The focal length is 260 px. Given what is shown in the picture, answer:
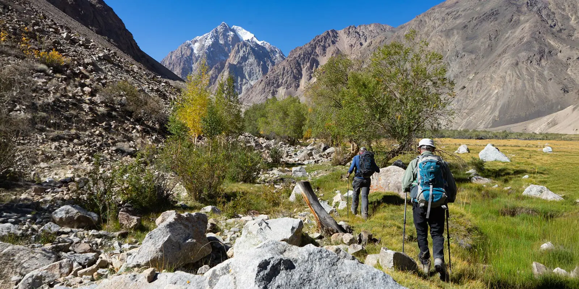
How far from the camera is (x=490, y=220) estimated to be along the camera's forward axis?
8266 mm

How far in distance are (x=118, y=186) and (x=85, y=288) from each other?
574cm

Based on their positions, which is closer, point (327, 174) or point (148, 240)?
point (148, 240)

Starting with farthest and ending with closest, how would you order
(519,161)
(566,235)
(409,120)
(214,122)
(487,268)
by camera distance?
(519,161)
(214,122)
(409,120)
(566,235)
(487,268)

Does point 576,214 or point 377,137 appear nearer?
point 576,214

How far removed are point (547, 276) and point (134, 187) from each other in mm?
10217

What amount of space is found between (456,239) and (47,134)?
18105 mm

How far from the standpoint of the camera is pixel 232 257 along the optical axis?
17.6ft

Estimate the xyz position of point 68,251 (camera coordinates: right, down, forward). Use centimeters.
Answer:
(-427, 207, 496)

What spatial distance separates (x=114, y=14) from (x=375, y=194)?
268ft

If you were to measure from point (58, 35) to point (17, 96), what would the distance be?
16.4 meters

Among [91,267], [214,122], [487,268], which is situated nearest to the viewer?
[91,267]

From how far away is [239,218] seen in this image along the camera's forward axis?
7934 millimetres

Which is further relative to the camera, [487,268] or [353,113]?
[353,113]

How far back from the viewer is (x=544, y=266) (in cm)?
504

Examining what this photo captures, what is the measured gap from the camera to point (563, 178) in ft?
53.1

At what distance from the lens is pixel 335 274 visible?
274 cm

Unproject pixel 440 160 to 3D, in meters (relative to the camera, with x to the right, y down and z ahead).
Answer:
(2.79, 0.30, 4.72)

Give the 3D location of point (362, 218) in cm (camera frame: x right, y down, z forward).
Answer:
(233, 238, 822)

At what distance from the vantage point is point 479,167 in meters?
18.1

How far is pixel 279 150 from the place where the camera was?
22.1m

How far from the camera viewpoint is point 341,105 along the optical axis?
2348 cm

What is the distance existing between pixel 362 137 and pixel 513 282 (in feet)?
40.2
